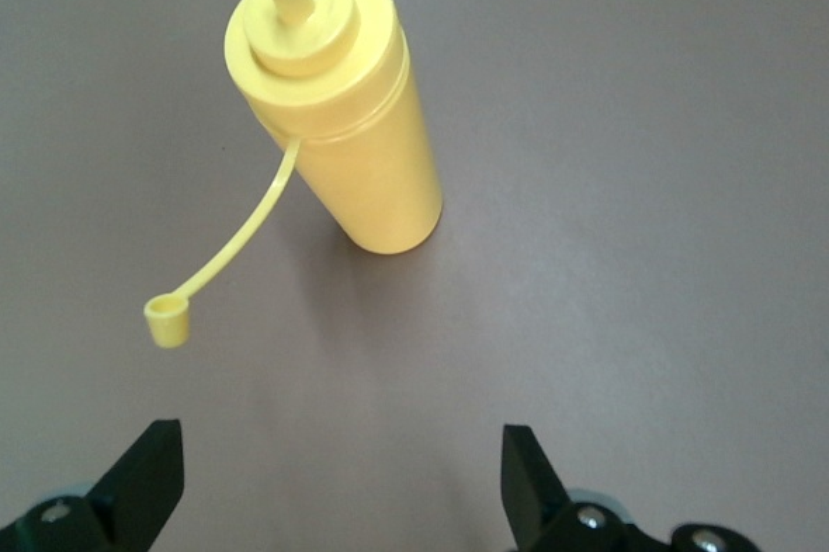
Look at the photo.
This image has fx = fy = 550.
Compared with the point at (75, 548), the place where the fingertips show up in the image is higher.
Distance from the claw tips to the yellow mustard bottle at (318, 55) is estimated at 118 mm.
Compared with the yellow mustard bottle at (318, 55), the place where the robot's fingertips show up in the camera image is lower.
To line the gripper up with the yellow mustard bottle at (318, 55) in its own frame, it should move 9 mm to the left and 116 mm up.
